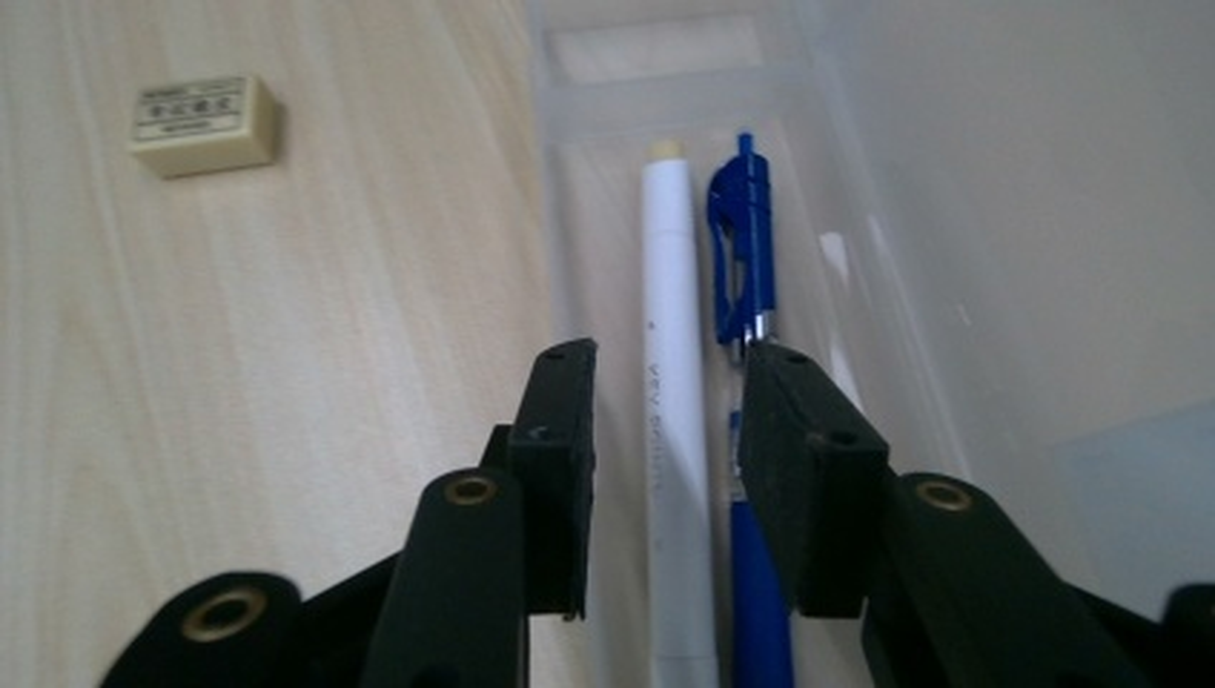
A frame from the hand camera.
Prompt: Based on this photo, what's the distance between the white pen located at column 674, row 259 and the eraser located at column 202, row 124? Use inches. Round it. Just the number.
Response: 5

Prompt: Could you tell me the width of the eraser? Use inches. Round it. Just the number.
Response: 1

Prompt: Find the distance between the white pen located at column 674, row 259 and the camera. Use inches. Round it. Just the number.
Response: 6

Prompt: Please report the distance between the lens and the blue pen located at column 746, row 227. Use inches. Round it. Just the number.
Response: 6

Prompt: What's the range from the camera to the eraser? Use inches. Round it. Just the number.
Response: 6

